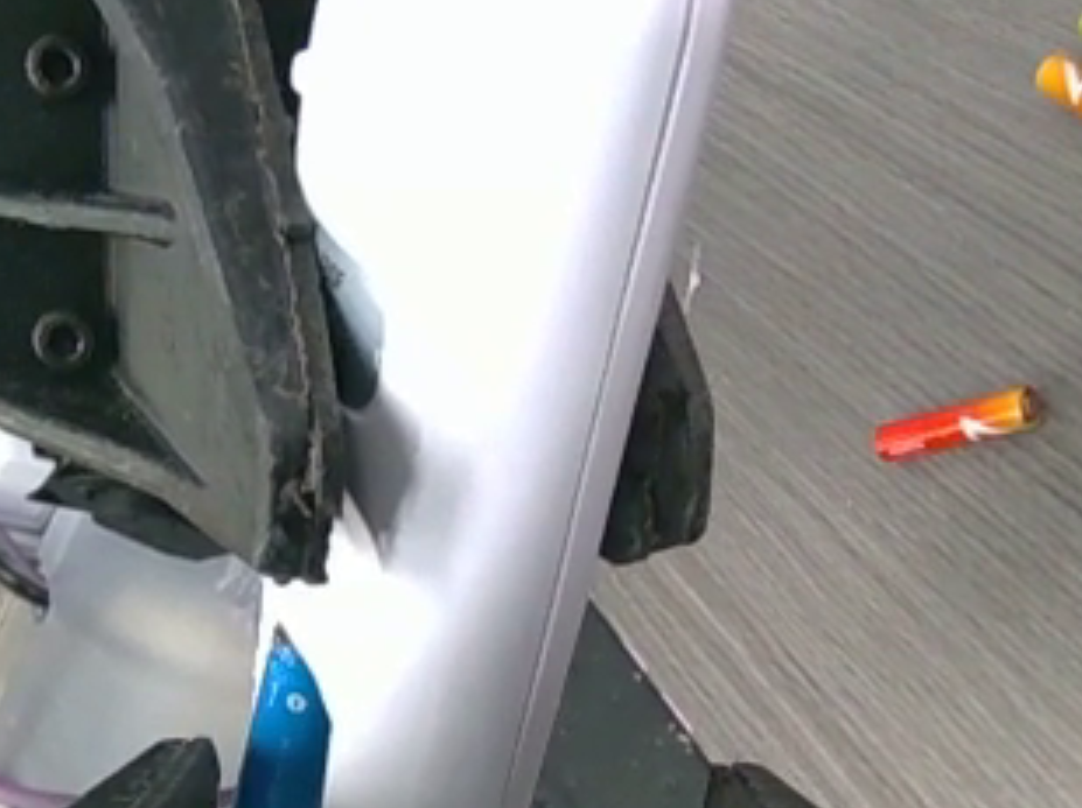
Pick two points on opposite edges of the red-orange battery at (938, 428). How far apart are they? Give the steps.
Actual size ~ 4.2 cm
Opposite edges: (878, 444), (1038, 404)
Size in pixels = sqrt((1038 - 878)**2 + (444 - 404)**2) = 165 px
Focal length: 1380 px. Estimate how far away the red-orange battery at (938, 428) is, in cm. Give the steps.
Depth = focal length * actual size / size in pixels = 1380 * 4.2 / 165 = 35.1 cm
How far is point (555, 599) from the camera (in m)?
0.108
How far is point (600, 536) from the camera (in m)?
0.108
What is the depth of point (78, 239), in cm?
15.6
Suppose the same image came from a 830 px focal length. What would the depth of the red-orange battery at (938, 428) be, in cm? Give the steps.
Depth = focal length * actual size / size in pixels = 830 * 4.2 / 165 = 21.1 cm
